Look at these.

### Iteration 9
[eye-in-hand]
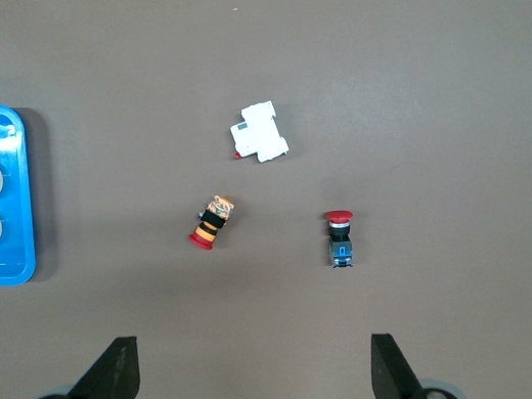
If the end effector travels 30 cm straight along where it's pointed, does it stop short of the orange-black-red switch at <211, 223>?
Yes.
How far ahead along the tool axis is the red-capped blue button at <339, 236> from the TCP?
Approx. 39.8 cm.
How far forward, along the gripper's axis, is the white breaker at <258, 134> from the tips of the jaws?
About 39.8 cm.

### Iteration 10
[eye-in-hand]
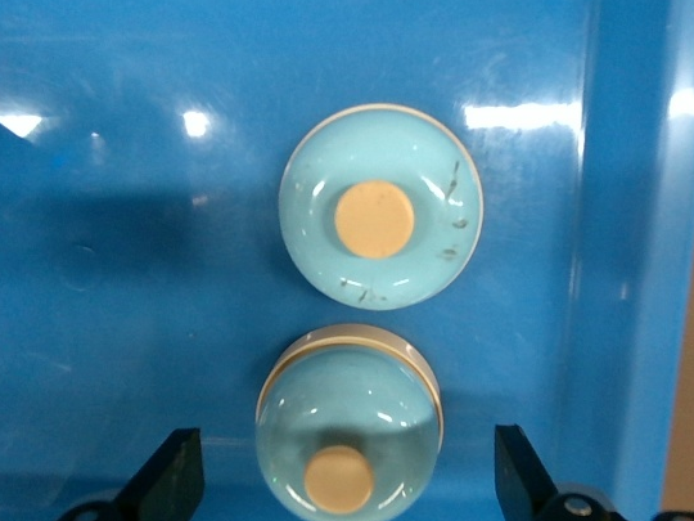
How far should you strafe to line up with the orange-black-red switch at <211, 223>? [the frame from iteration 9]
Looks like 8.5 cm left.
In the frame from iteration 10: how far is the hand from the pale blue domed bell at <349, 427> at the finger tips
About 2.4 cm straight-line.
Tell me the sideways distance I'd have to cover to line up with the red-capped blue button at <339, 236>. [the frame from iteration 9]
About 9.8 cm right.
